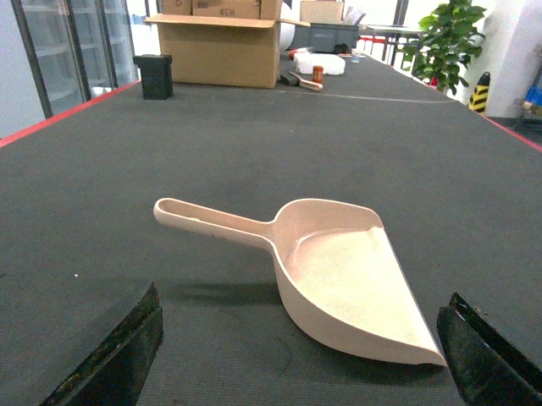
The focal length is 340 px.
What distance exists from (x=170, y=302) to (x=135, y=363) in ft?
0.94

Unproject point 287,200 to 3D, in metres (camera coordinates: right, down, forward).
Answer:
(0.013, -0.017, 0.568)

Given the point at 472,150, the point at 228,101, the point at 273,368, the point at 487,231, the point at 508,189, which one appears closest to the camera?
the point at 273,368

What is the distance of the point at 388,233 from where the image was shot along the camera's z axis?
487 millimetres

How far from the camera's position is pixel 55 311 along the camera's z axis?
335mm

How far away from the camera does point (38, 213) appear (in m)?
0.50

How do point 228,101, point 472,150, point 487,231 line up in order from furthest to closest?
point 228,101 → point 472,150 → point 487,231

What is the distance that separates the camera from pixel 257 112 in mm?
1081

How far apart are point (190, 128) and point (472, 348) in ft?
3.02

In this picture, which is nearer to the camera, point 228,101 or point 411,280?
point 411,280

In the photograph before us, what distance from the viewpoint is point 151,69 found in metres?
1.14

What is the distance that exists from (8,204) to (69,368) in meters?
0.59

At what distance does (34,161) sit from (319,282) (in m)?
0.63

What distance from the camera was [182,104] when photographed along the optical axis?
1.16 metres

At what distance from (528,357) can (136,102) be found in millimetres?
1281

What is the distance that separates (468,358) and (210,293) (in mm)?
312

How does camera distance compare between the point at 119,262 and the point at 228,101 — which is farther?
the point at 228,101

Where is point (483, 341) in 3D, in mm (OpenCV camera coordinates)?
(50, 32, 82)

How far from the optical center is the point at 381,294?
37.5 centimetres

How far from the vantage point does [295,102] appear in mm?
1216

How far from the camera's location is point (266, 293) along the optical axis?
371 millimetres

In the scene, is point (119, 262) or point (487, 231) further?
point (487, 231)

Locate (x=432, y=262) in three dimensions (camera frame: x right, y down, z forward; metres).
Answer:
(0.194, 0.067, 0.429)
